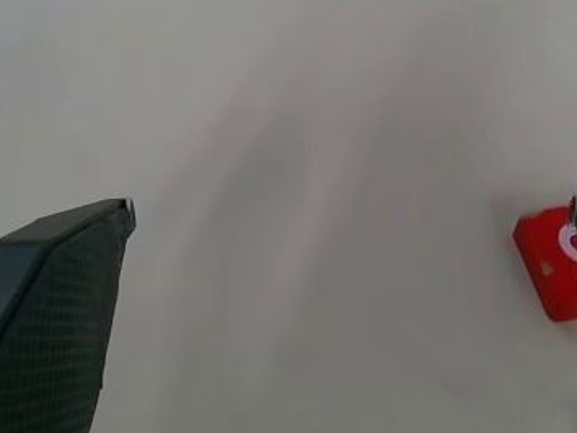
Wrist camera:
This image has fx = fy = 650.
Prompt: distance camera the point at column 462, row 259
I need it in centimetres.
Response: About 18.9 centimetres from the camera.

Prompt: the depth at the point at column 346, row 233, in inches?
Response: It's 7.7 inches away.

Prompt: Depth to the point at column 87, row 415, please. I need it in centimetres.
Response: Looks like 8.3 centimetres.

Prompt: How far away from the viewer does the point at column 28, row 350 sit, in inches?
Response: Roughly 2.7 inches from the viewpoint.

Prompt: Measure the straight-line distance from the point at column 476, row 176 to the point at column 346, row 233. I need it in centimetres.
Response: That's roughly 4.9 centimetres.

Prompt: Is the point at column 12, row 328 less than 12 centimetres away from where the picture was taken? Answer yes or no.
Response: Yes

